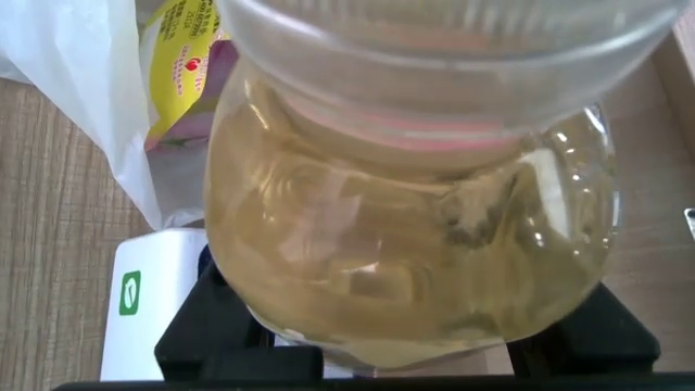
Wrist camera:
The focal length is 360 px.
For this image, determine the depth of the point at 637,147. Maybe 8.8 inches.
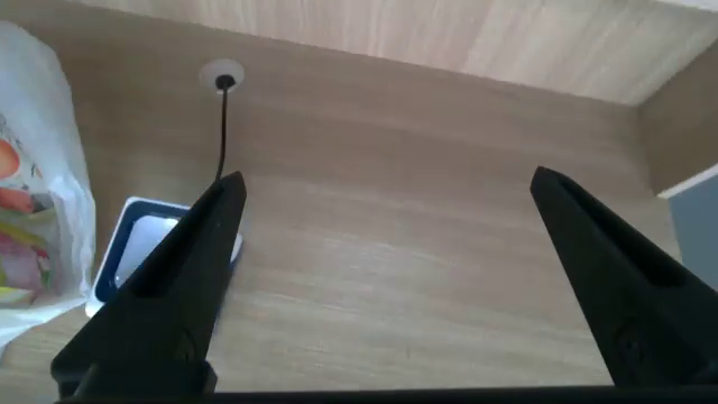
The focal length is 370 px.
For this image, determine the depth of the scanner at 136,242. Maybe 13.9 inches.
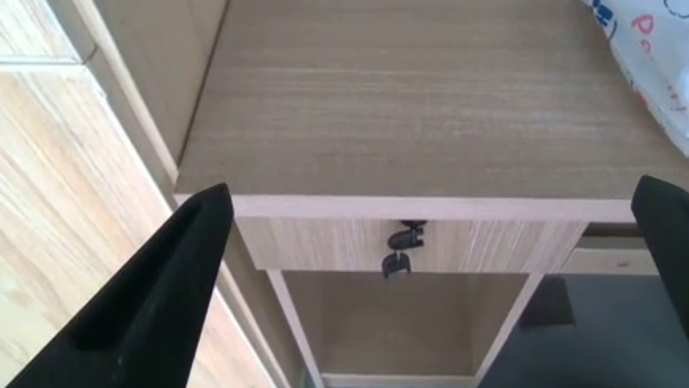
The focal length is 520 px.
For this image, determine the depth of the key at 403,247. Maybe 15.4 inches.
